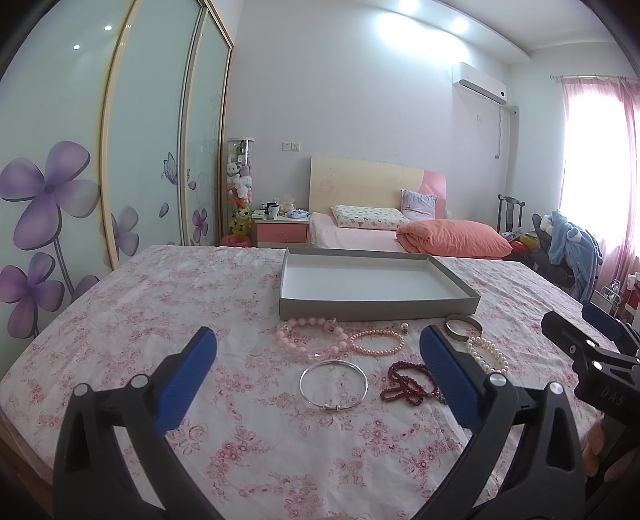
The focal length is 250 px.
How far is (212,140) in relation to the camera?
1.826m

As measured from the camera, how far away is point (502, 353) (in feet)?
0.854

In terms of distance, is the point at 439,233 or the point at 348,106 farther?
the point at 348,106

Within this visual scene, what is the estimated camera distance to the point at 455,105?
210.7 cm

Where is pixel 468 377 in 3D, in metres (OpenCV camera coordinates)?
(0.052, 0.040, 0.067)

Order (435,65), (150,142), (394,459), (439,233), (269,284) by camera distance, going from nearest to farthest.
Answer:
(394,459), (269,284), (150,142), (439,233), (435,65)

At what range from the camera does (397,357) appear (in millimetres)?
270

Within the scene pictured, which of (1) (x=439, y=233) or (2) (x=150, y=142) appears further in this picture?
(1) (x=439, y=233)

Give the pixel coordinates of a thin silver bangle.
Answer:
(333, 384)

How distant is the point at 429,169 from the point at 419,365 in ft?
8.668

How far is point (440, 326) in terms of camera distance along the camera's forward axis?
1.078 ft

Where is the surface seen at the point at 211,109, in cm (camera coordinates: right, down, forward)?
(-91.7, -129.2, 164.8)

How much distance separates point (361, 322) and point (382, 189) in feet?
7.311

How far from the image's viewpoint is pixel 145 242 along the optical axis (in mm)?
1039

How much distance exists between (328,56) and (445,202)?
1.999 m

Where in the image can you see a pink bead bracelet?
(310, 336)

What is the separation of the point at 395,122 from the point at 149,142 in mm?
2222

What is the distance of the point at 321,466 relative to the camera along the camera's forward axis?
5.60 inches

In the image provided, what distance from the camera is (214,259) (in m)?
0.509
